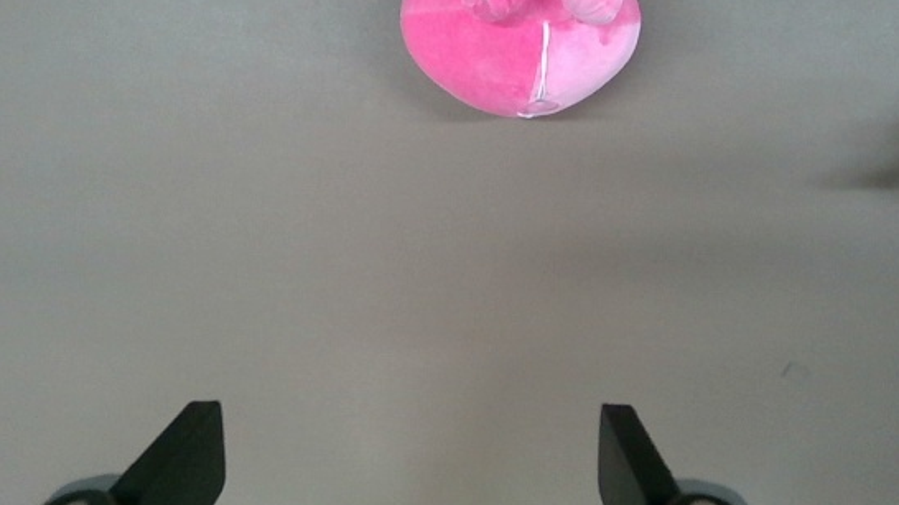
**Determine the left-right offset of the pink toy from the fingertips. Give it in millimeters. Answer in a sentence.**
The sideways correction needed to align the end effector with the pink toy is 54 millimetres right.

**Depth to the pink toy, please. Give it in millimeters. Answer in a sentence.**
Relative to the camera, the pink toy sits at a depth of 462 millimetres.

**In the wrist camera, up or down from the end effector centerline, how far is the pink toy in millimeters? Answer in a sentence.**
For the arm to point straight at the pink toy, its up/down shift in the gripper's own frame is 147 millimetres up.

